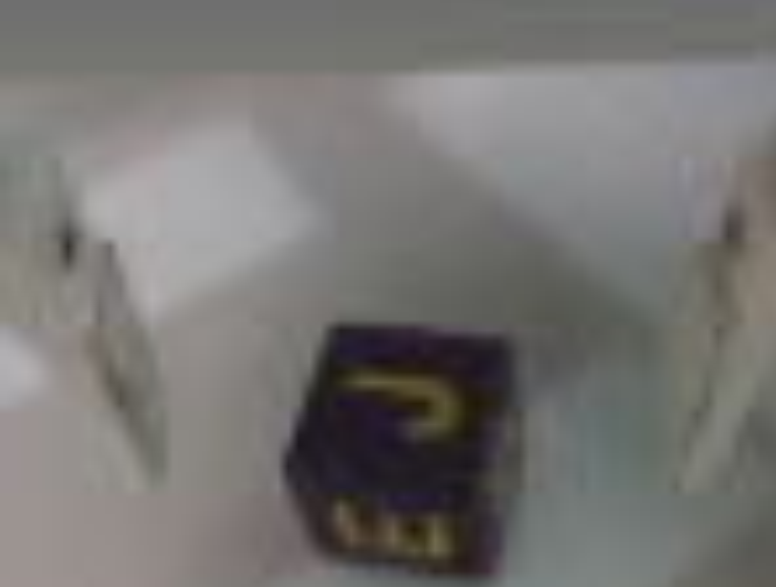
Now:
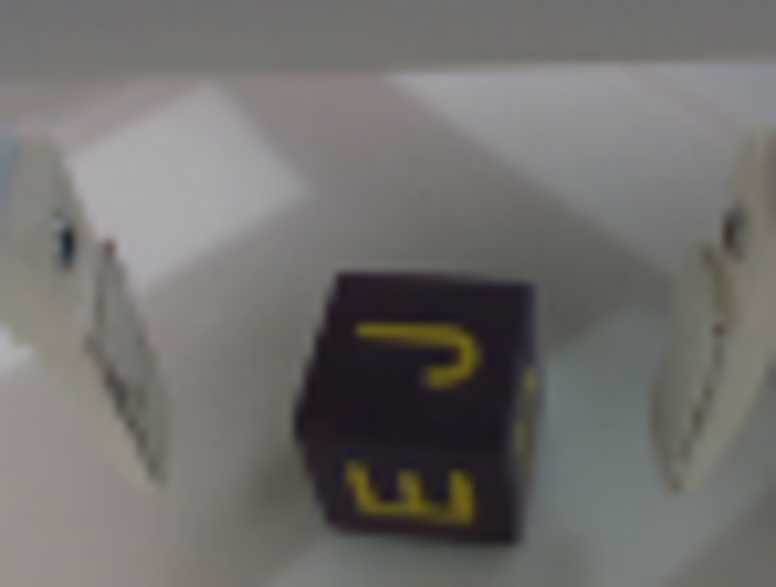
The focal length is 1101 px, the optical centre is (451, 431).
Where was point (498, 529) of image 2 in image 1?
[473, 566]
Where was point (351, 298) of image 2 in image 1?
[341, 351]
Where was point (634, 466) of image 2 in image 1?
[606, 507]
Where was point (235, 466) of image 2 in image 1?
[235, 494]
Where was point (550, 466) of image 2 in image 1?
[528, 504]
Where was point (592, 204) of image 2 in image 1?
[583, 247]
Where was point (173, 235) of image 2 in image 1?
[185, 267]
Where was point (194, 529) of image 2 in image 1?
[193, 553]
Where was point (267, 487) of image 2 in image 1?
[263, 515]
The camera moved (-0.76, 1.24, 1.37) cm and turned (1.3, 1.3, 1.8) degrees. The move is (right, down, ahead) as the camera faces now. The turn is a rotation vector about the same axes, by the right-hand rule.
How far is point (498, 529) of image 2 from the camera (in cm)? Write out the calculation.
In image 1: (473, 566)
Lens distortion: small
With the camera's turn undone = (473, 566) rotated by (-1.3, -1.3, -1.8) degrees = (453, 591)
Disparity in y = 591 - 529 = 62 px
Pixels from centre = 591 - 431 = 160 px
Depth = (focal length × move down - pixels from centre × move ahead) / disparity = (1101 × 1.24 - 160 × 1.37) / 62 = (1365.24 - 219.2) / 62 = 1146.04 / 62 = 18.5 cm
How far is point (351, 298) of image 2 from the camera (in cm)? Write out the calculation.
In image 1: (341, 351)
Lens distortion: small
With the camera's turn undone = (341, 351) rotated by (-1.3, -1.3, -1.8) degrees = (314, 380)
Disparity in y = 380 - 298 = 82 px
Pixels from centre = 380 - 431 = -51 px
Depth = (focal length × move down - pixels from centre × move ahead) / disparity = (1101 × 1.24 - (-51) × 1.37) / 82 = (1365.24 - (-69.87)) / 82 = 1435.11 / 82 = 17.5 cm
